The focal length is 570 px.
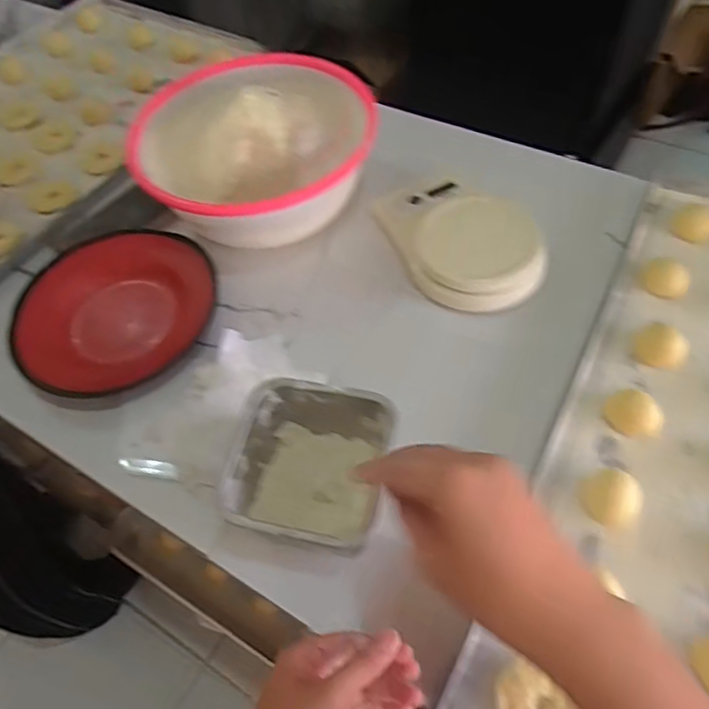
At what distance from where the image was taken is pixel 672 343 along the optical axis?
1.732 feet

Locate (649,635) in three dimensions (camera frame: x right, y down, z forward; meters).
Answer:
(0.118, 0.112, 0.229)

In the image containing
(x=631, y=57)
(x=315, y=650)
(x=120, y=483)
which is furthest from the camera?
(x=631, y=57)

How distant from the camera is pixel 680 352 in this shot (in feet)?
1.720

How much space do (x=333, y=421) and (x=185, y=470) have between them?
143 millimetres

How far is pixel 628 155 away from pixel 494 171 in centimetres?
153.3

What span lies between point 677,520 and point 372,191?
1.477 ft

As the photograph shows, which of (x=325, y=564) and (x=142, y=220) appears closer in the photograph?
(x=325, y=564)

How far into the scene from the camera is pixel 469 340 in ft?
1.855

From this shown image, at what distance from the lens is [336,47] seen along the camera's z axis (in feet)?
5.418

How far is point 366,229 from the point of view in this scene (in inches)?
25.55

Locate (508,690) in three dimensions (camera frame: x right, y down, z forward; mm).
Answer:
(106, 232, 396)

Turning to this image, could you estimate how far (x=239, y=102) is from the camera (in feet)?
1.984

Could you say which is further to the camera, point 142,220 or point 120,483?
point 142,220

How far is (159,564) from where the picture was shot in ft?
2.810

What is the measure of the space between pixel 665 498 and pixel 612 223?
0.946 feet

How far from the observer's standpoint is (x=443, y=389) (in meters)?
0.541

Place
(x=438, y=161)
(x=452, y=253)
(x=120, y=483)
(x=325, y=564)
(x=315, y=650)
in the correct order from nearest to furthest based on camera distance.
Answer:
1. (x=315, y=650)
2. (x=325, y=564)
3. (x=120, y=483)
4. (x=452, y=253)
5. (x=438, y=161)

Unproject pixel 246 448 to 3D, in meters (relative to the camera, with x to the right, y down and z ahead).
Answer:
(-0.081, 0.071, 0.432)

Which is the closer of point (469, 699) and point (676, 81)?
point (469, 699)

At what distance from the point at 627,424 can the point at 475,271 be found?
0.198m

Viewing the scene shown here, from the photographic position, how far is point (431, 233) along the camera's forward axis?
0.594 meters

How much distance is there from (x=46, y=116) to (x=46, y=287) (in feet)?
1.181
